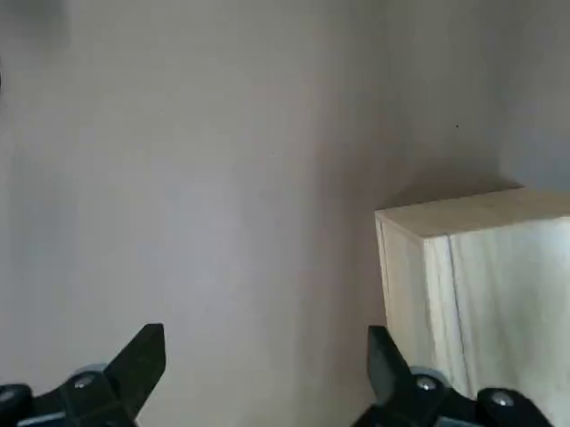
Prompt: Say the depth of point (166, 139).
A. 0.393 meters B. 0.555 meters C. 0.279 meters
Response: B

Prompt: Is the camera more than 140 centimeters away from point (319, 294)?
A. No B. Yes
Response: A

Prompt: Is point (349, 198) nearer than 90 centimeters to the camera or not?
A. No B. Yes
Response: B

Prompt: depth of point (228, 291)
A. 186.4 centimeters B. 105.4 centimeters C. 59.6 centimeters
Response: C

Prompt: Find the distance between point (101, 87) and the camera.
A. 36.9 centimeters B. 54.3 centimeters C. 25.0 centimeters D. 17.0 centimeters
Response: B

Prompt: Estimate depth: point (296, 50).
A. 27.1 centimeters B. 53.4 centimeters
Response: B

